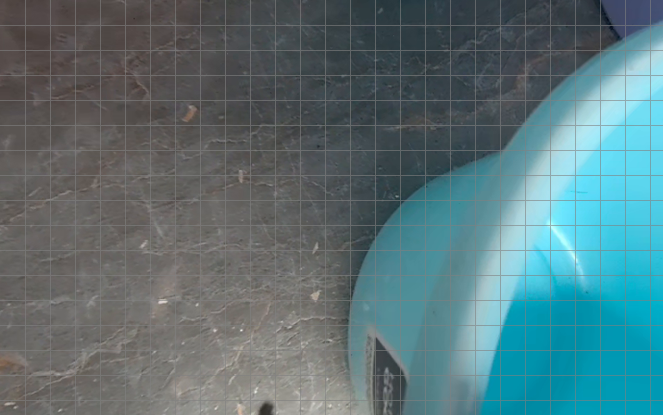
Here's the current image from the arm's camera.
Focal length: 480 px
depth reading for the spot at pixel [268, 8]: 0.267 m.
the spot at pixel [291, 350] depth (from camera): 0.264 m.
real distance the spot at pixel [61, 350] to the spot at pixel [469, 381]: 0.227 m.
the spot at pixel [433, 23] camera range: 0.285 m.
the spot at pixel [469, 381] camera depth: 0.078 m.
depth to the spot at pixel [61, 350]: 0.244 m.
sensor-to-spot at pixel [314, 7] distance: 0.272 m.
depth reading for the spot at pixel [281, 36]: 0.268 m.
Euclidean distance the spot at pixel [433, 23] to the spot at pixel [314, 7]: 0.073 m.
